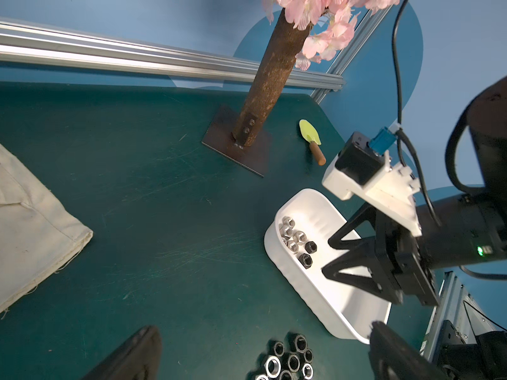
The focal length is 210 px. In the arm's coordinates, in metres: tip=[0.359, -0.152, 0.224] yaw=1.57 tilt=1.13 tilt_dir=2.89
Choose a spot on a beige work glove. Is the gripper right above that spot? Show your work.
Beige work glove: at (13, 213)
Spot straight below the gripper: (181, 345)
Gap right in the image ≈ -0.197 m
Gap up in the image ≈ 0.109 m
Image right, in the arm's axes = (cos(yaw), sin(yaw)) = (cos(1.57), sin(1.57)) = (0.001, 1.000)
Image up, in the arm's axes = (-sin(yaw), cos(yaw)) = (-1.000, 0.001)
Move = gap right × image right + gap up × image up = -0.197 × (0.001, 1.000) + 0.109 × (-1.000, 0.001) = (-0.109, -0.197) m
Goal = tip + move = (0.359, -0.152) + (-0.109, -0.197) = (0.250, -0.349) m
Length of the move = √((-0.109)² + (-0.197)²) = 0.225 m
Lined up (within 0.02 m)? 0.225 ≥ 0.02, so no
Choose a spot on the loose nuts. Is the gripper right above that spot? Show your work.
Loose nuts: at (289, 360)
Spot straight below the gripper: (181, 345)
Gap right in the image ≈ 0.145 m
Gap up in the image ≈ -0.013 m
Image right, in the arm's axes = (cos(yaw), sin(yaw)) = (cos(1.57), sin(1.57)) = (0.001, 1.000)
Image up, in the arm's axes = (-sin(yaw), cos(yaw)) = (-1.000, 0.001)
Move = gap right × image right + gap up × image up = 0.145 × (0.001, 1.000) + (-0.013) × (-1.000, 0.001) = (0.013, 0.145) m
Goal = tip + move = (0.359, -0.152) + (0.013, 0.145) = (0.372, -0.007) m
Length of the move = √(0.013² + 0.145²) = 0.146 m
Lined up (within 0.02 m)? 0.146 ≥ 0.02, so no
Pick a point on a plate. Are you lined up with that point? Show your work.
Plate: at (224, 131)
Spot straight below the gripper: (181, 345)
Gap right in the image ≈ 0.008 m
Gap up in the image ≈ 0.344 m
Image right, in the arm's axes = (cos(yaw), sin(yaw)) = (cos(1.57), sin(1.57)) = (0.001, 1.000)
Image up, in the arm's axes = (-sin(yaw), cos(yaw)) = (-1.000, 0.001)
Move = gap right × image right + gap up × image up = 0.008 × (0.001, 1.000) + 0.344 × (-1.000, 0.001) = (-0.344, 0.008) m
Goal = tip + move = (0.359, -0.152) + (-0.344, 0.008) = (0.015, -0.144) m
Length of the move = √((-0.344)² + 0.008²) = 0.344 m
Lined up (within 0.02 m)? 0.344 ≥ 0.02, so no
